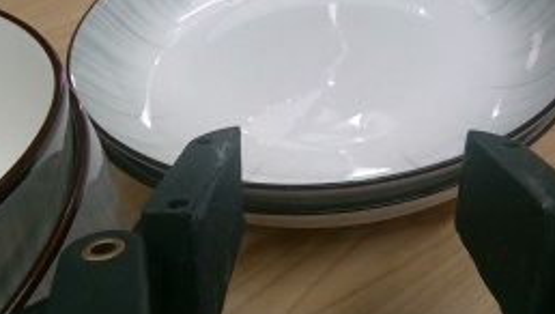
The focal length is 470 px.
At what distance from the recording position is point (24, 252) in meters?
0.07

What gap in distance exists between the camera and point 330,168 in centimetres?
14.4

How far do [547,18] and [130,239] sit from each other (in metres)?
0.16

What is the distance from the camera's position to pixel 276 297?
0.13m

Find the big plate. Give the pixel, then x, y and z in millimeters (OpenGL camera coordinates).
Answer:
(328, 44), at (22, 49, -200)

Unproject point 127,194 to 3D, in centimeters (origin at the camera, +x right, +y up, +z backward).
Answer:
(-5.3, -1.3, -17.0)

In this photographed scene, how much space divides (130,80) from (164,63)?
0.02 meters

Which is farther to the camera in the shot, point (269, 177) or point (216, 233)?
point (269, 177)

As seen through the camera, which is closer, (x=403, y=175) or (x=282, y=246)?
(x=403, y=175)

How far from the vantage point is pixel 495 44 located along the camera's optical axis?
177 millimetres

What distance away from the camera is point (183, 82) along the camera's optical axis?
186 mm

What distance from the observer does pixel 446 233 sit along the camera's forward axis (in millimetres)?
139

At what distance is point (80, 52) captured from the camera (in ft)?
0.55

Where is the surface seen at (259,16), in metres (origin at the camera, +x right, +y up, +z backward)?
(-0.008, 0.065, -0.217)

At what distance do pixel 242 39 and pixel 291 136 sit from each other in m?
0.07

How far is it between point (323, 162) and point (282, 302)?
44 millimetres

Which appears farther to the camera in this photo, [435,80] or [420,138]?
[435,80]

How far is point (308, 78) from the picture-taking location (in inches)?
7.31
